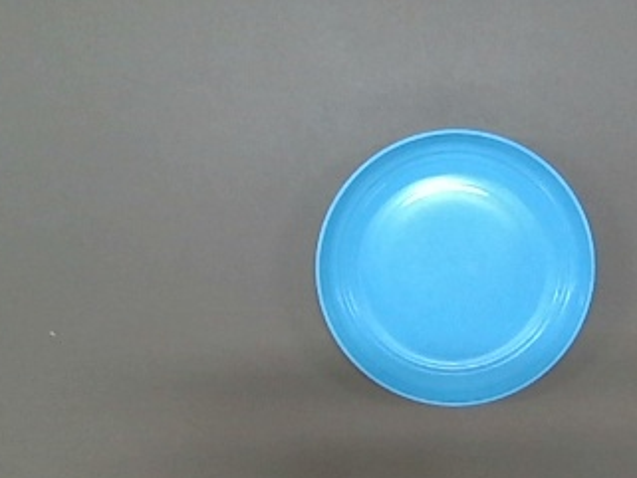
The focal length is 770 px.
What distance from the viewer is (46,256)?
59.6 centimetres

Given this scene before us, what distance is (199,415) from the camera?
59.0 cm

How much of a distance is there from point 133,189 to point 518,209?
284 mm

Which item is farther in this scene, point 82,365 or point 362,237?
point 82,365

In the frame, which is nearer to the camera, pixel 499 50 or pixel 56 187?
pixel 499 50

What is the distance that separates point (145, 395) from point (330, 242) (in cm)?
18.6

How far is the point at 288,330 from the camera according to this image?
57.9 cm

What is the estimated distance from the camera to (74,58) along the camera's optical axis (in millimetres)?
584

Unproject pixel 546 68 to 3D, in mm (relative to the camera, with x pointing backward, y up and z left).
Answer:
(-548, 124, -166)

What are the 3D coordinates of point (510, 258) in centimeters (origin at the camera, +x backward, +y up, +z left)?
(-55.0, -1.5, -14.0)

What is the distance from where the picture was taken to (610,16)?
540 mm

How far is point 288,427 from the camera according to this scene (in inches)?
22.94

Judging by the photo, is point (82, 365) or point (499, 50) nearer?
point (499, 50)

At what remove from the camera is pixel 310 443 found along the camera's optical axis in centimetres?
58.2

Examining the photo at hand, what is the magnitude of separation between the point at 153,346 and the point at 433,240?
225mm

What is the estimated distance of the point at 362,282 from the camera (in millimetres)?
562

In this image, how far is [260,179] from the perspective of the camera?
0.575 meters

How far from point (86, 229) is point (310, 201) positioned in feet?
0.555

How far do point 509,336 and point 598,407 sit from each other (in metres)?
0.089

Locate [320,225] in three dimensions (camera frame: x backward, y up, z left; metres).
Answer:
(-0.573, 0.010, -0.002)

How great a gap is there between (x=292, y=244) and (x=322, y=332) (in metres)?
0.069
